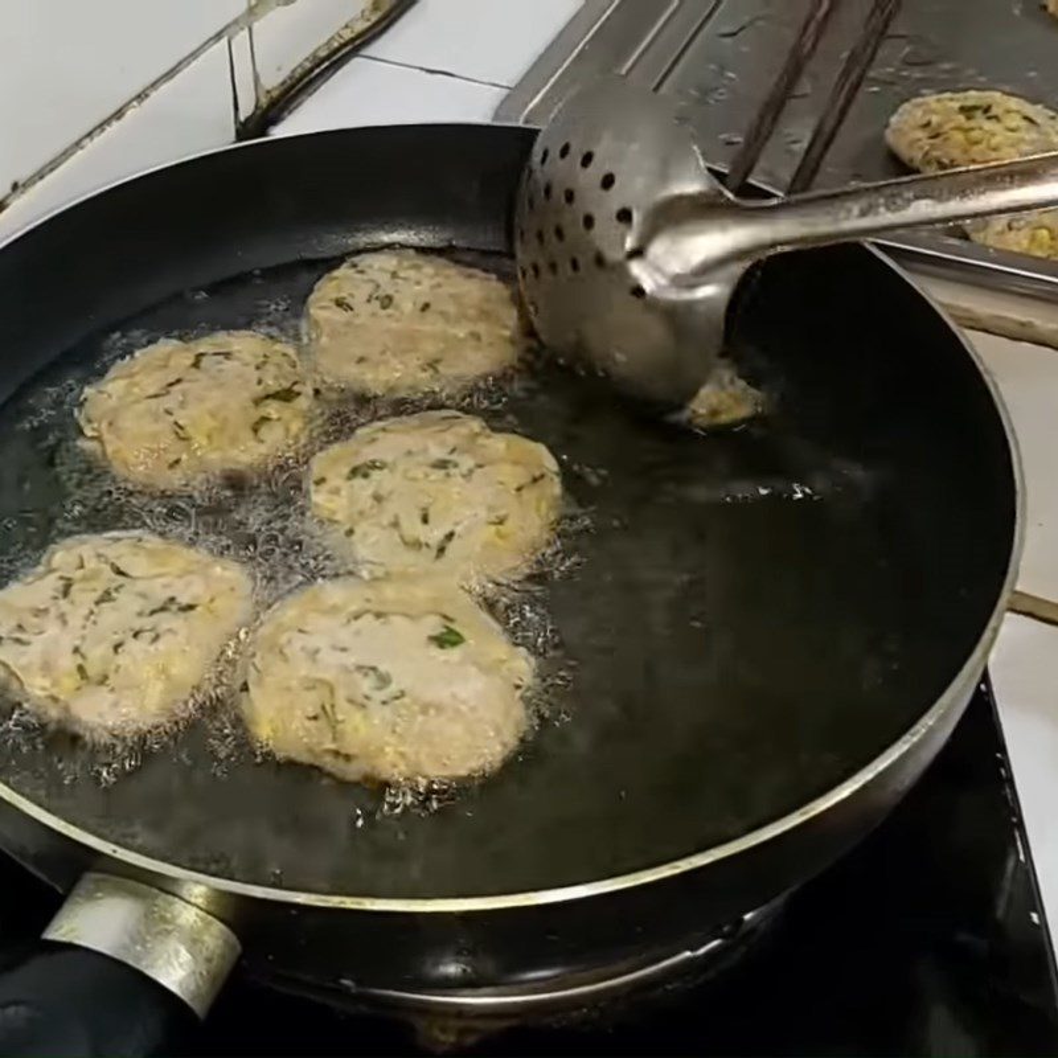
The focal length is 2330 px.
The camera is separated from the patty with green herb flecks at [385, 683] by 0.623 m.
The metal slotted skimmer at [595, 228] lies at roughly 0.668 m from the camera.
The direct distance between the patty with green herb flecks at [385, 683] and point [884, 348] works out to 0.193 m.
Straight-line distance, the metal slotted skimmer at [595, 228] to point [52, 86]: 0.166 m.
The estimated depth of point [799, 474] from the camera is 0.693 m.
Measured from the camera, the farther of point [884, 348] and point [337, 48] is point [337, 48].
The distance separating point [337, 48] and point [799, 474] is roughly 0.254 m.
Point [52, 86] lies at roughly 0.684 m from the camera.
